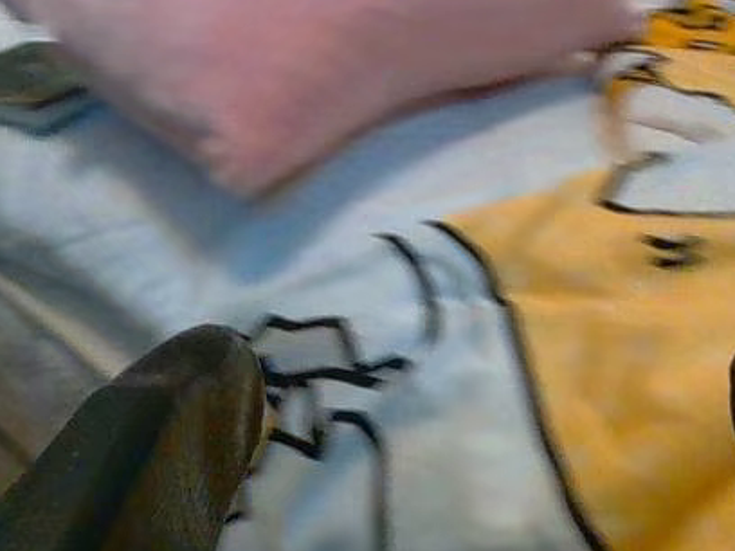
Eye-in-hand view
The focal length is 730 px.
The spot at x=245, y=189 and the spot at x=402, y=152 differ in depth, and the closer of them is the spot at x=245, y=189.
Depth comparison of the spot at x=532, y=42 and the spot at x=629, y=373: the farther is the spot at x=532, y=42.
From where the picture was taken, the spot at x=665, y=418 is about 23.2 cm away.
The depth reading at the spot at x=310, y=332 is 31.6 cm.
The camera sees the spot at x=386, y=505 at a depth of 26.3 cm.
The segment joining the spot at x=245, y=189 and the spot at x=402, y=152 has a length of 12.6 cm.
